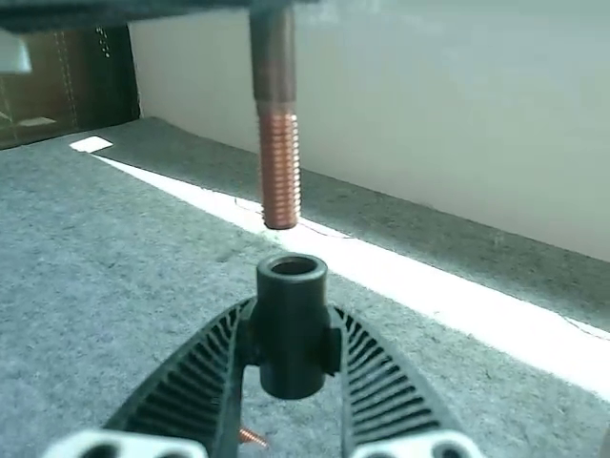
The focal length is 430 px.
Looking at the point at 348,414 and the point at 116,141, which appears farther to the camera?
the point at 116,141

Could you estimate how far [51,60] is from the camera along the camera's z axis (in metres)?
0.651

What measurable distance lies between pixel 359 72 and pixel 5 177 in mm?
442

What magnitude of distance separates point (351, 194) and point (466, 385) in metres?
0.292

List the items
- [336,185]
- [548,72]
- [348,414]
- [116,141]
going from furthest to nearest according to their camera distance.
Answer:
[116,141]
[336,185]
[548,72]
[348,414]

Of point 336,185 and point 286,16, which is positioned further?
point 336,185

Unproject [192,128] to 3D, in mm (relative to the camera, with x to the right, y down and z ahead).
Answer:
(-203, -166, 705)

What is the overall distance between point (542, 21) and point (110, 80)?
2.107ft

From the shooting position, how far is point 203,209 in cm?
47.4

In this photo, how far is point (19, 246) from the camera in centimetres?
39.2

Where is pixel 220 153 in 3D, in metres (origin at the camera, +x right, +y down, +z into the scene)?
(-0.140, -0.112, 0.630)

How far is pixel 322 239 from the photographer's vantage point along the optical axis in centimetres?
42.9

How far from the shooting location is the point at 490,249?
0.429 metres

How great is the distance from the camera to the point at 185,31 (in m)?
0.632

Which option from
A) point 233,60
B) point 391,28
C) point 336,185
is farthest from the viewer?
point 233,60

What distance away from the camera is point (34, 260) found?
0.377 m

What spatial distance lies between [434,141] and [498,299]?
0.196 metres

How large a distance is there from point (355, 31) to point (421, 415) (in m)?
0.475

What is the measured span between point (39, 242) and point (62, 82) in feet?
1.276

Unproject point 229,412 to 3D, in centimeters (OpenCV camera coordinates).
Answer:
(-1.7, 3.7, 8.6)

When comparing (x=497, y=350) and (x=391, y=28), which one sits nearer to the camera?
(x=497, y=350)

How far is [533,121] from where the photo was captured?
0.413 meters

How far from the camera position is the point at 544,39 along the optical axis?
1.253 ft
